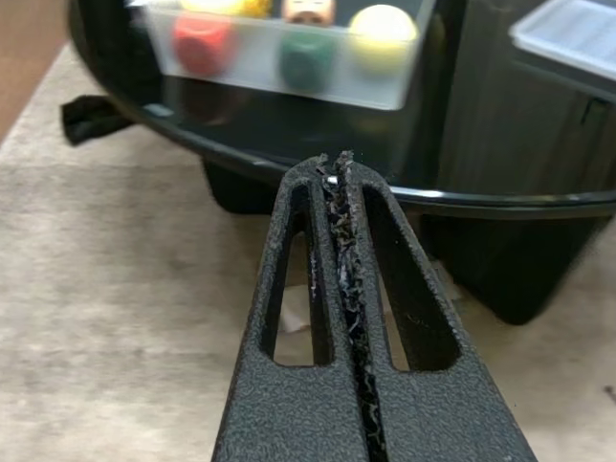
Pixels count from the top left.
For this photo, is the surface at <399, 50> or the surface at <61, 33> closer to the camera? The surface at <399, 50>.
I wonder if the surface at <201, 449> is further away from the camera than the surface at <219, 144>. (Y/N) Y.
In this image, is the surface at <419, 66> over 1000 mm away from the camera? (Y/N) N.
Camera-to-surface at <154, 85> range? Around 606 mm.
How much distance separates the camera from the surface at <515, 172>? Around 524 mm.
